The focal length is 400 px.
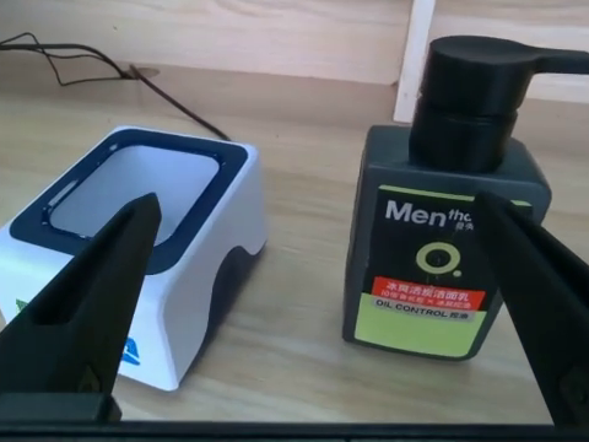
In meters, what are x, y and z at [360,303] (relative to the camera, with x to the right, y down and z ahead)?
(0.029, 0.037, 0.179)

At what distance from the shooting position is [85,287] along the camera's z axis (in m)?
0.09

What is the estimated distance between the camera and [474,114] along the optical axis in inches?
4.88

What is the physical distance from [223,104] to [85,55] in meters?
0.26

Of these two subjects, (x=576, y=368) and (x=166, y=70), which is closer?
(x=576, y=368)

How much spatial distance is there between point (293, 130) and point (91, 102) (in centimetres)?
23.6

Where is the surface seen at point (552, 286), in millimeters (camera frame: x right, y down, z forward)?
(54, 14, 84)

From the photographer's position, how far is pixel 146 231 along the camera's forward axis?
109 millimetres

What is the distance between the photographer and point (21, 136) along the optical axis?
1.237 feet

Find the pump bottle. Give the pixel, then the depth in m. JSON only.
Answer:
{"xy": [444, 258], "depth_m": 0.151}

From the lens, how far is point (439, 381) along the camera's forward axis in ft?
0.60

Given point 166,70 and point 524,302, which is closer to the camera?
point 524,302

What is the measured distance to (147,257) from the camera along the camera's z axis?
0.11 m

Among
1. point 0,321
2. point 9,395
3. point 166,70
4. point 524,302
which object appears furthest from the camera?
point 166,70

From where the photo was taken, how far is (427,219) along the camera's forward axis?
0.467 feet

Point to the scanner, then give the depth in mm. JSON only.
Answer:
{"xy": [131, 258], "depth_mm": 99}

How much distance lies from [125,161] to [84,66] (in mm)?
402

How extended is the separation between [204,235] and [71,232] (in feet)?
0.20

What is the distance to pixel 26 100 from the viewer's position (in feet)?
1.46
